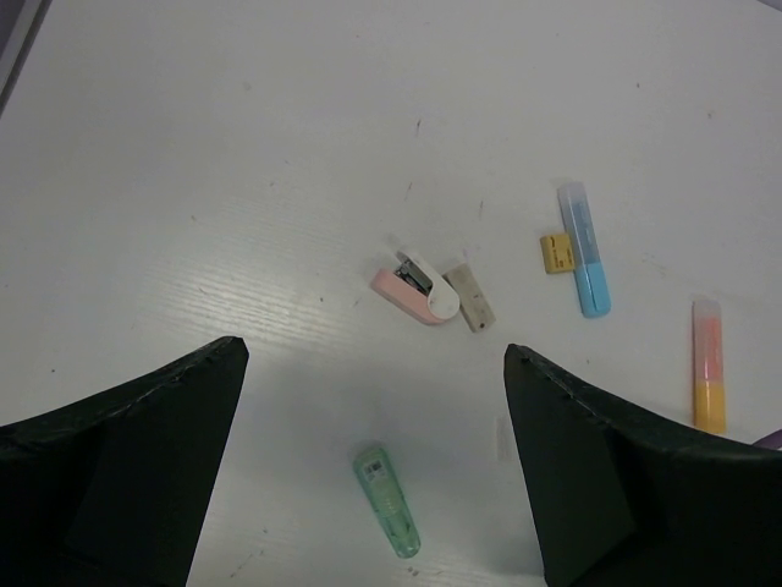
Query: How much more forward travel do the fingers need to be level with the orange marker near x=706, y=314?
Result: Close to 18.2 centimetres.
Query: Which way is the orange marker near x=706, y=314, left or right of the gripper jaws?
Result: Right, judging by the image.
